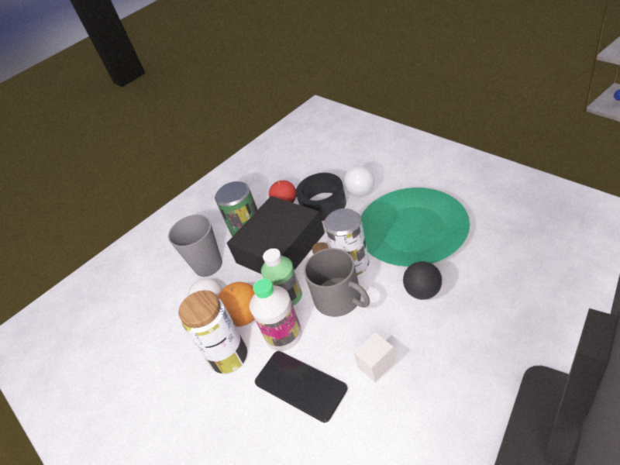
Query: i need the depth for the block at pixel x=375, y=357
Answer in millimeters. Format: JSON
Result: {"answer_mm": 779}
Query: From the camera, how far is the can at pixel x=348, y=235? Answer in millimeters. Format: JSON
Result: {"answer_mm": 879}
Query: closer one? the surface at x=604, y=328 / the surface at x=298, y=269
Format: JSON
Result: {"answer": "surface at x=604, y=328"}
